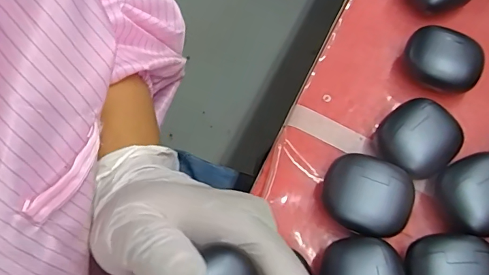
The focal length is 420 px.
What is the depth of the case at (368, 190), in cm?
27.8
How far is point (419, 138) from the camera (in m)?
0.282
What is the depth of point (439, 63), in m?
0.314
